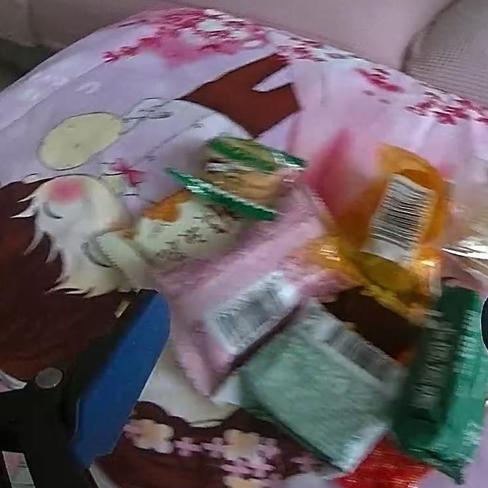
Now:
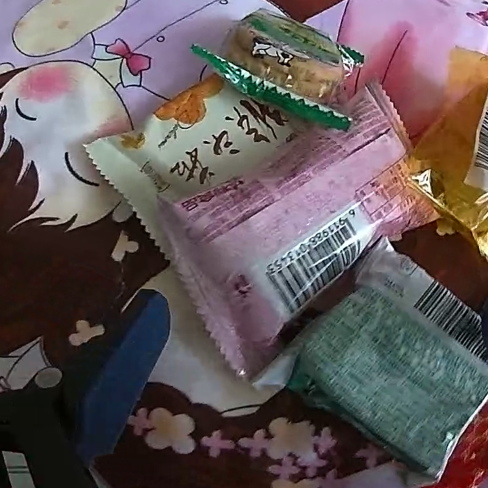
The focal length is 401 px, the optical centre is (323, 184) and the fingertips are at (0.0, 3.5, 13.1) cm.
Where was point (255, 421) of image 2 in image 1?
[215, 431]
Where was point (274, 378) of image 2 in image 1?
[227, 396]
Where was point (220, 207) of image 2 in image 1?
[184, 276]
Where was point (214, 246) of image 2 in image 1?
[181, 303]
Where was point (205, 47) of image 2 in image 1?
[176, 168]
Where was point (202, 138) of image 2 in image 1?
[178, 232]
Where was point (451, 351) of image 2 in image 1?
[352, 373]
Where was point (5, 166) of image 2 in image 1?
[38, 251]
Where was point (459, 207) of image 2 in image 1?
[367, 271]
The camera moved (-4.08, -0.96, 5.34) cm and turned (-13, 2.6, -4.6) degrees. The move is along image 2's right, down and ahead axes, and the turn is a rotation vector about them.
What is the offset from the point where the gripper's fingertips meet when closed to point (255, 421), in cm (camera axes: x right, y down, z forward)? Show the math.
Same point in image 1: (215, 431)
Lens distortion: too large to triangulate
Depth ≈ 11.8 cm
Right of the camera ≈ -2.3 cm
Down from the camera ≈ 8.1 cm
Offset = (right, down, depth) − fingertips = (-2.3, 8.1, 11.8) − (0.0, 3.5, 13.1) = (-2.3, 4.6, -1.3) cm
If I closed now, would that point be between the fingertips? no
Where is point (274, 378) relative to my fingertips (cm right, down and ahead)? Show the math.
Same point in image 1: (227, 396)
Lens distortion: too large to triangulate
Depth ≈ 11.8 cm
Right of the camera ≈ -1.6 cm
Down from the camera ≈ 6.3 cm
Offset = (right, down, depth) − fingertips = (-1.6, 6.3, 11.8) − (0.0, 3.5, 13.1) = (-1.6, 2.8, -1.3) cm
If I closed now, would that point be between the fingertips? no
